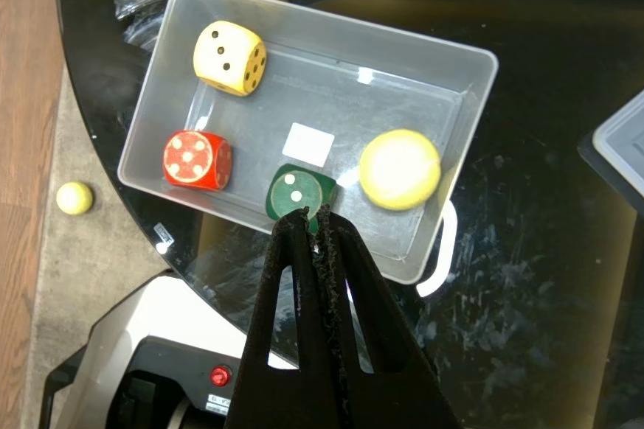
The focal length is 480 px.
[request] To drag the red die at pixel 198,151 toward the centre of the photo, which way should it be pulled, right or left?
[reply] Right
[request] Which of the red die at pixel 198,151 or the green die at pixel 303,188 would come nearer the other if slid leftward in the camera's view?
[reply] The green die
